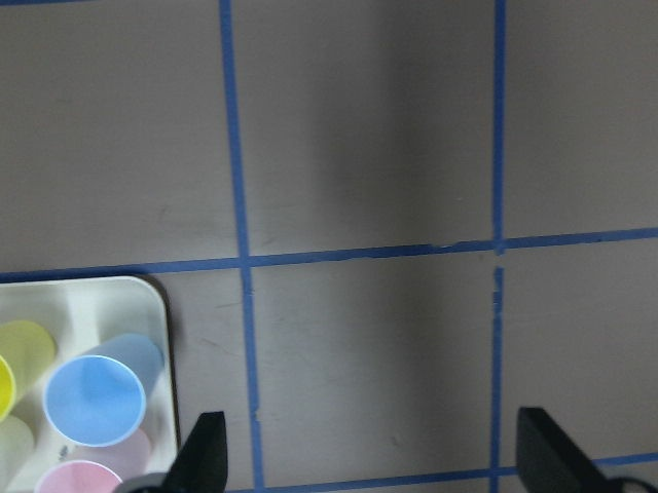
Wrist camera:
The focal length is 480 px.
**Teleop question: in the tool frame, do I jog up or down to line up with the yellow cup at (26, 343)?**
down

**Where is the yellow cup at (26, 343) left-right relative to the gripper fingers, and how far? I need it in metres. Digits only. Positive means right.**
-0.28

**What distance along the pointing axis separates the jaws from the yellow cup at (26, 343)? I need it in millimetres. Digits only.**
253

